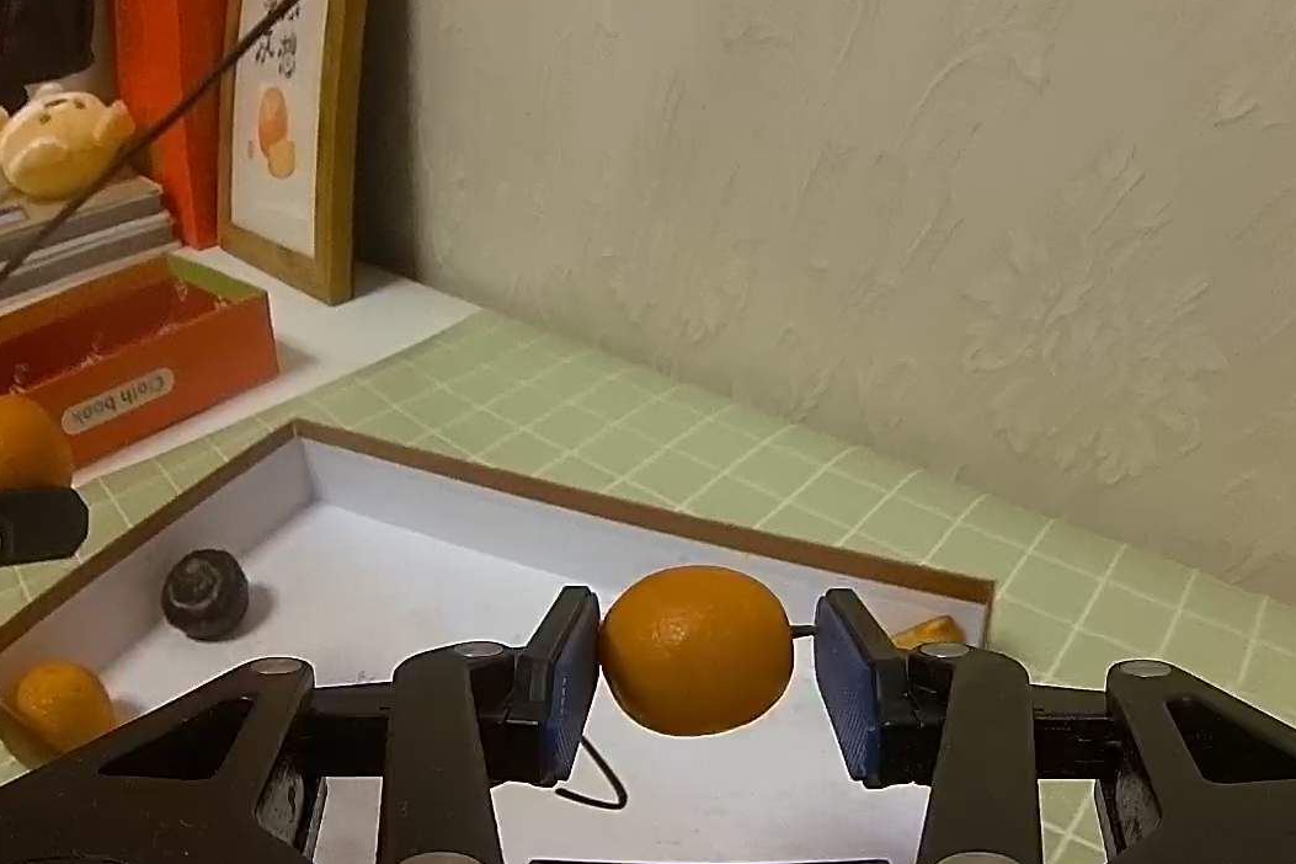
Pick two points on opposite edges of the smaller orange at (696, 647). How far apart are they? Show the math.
Physical size ≈ 2.7 cm
Endpoints: (683, 565), (711, 733)
Size in the image = √((711 − 683)² + (733 − 565)²) = 170 px
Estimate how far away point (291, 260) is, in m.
0.719
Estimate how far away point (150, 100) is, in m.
0.808
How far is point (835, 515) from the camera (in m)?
0.433
